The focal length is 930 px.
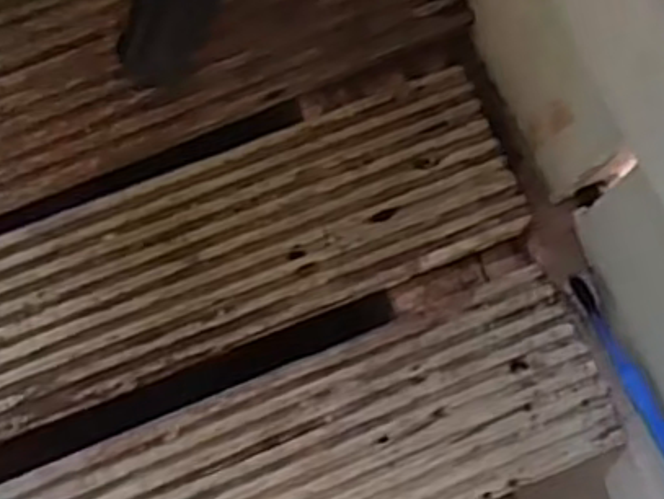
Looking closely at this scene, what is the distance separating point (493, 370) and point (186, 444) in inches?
8.86

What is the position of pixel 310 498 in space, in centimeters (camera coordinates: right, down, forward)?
(-1.5, 17.3, 63.7)

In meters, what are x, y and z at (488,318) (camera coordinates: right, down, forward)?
(0.113, 0.051, 0.672)

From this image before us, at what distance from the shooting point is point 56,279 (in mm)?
665

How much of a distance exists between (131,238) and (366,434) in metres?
0.222

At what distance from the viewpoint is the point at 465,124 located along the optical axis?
701 millimetres

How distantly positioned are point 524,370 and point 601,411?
6.0cm

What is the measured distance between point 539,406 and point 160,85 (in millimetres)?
355

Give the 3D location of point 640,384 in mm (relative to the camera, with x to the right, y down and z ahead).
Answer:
(222, 97, 670)

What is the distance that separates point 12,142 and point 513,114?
37.2 cm

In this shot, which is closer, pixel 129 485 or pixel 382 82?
pixel 129 485

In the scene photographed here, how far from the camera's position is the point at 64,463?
637 mm

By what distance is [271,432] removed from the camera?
0.647m

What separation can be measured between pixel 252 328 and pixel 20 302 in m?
0.167

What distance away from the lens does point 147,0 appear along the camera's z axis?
663mm

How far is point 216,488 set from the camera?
25.16 inches

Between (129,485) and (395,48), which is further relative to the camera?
(395,48)

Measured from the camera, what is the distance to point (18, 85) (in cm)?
67.1

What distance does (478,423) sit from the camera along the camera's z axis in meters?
0.654

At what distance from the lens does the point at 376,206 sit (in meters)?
0.687

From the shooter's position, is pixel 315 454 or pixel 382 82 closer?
pixel 315 454
